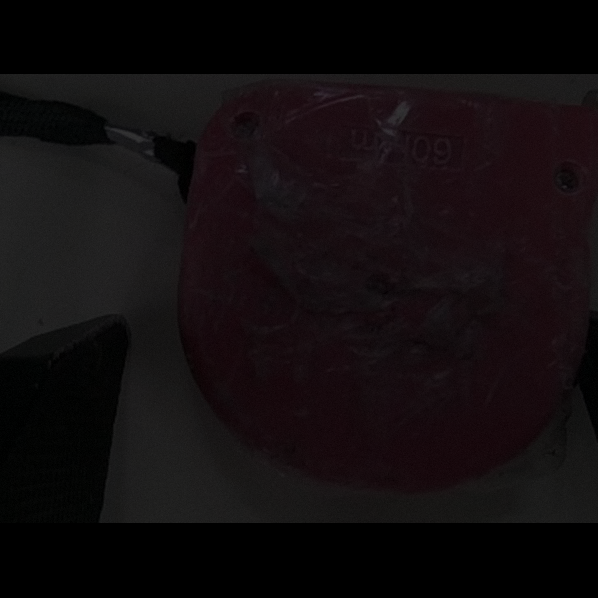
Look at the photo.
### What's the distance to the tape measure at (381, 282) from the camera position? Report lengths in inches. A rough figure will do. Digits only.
3

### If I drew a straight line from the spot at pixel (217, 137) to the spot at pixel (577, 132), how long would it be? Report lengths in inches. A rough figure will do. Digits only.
2

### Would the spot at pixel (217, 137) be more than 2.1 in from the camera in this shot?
yes

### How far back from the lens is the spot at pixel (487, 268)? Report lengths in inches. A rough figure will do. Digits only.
3

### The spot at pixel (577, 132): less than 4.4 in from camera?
yes

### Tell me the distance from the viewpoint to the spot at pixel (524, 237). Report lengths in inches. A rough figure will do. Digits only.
3

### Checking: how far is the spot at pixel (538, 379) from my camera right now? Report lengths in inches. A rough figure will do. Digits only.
3

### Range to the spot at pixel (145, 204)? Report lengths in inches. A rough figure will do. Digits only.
4

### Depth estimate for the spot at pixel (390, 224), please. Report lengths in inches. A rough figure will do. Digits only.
3

